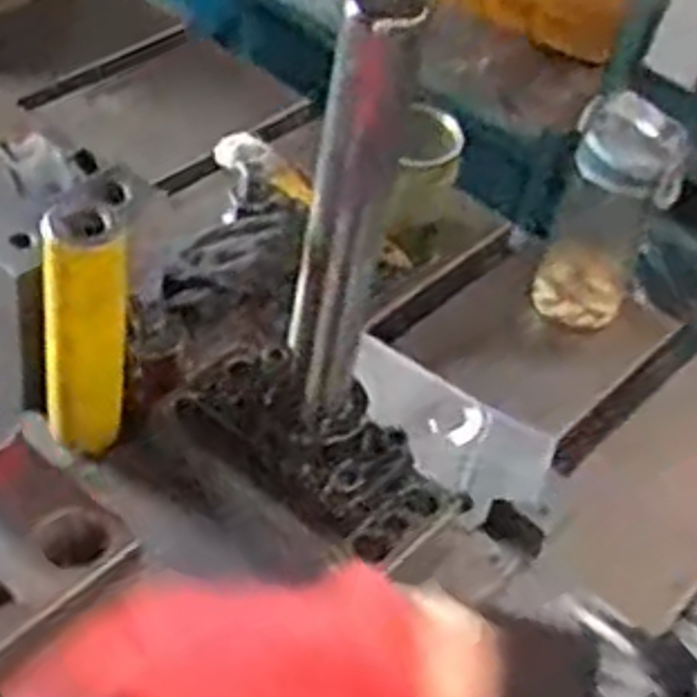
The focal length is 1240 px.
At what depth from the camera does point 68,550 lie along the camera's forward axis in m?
0.493

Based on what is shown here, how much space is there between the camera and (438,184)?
952mm

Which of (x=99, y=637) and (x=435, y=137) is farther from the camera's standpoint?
(x=435, y=137)

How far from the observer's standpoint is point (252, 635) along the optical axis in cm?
37.0

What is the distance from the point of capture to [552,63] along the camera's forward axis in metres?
2.238

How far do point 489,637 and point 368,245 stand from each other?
7.39 inches

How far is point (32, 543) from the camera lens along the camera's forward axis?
48.9 centimetres

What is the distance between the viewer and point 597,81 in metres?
2.186

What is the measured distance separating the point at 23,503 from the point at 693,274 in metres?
1.718

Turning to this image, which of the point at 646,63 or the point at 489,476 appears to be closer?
the point at 489,476

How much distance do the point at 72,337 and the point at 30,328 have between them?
0.032 metres

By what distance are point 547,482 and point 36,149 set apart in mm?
474

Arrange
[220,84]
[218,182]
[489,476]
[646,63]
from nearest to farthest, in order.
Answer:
[489,476]
[218,182]
[220,84]
[646,63]

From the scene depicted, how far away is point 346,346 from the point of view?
561mm

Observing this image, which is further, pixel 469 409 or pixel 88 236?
pixel 469 409

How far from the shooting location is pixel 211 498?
0.646m

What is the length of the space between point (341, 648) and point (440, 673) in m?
0.035

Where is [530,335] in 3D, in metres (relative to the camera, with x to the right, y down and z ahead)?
(0.146, -0.011, 1.012)

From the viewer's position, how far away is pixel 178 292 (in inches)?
34.78

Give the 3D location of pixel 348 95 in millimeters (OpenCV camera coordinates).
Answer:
(0, -96, 475)

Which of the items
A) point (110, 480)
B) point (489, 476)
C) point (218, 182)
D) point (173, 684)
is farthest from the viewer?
point (218, 182)

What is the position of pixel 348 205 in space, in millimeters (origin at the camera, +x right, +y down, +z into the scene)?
(0, -58, 502)

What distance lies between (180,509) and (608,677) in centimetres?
31.5
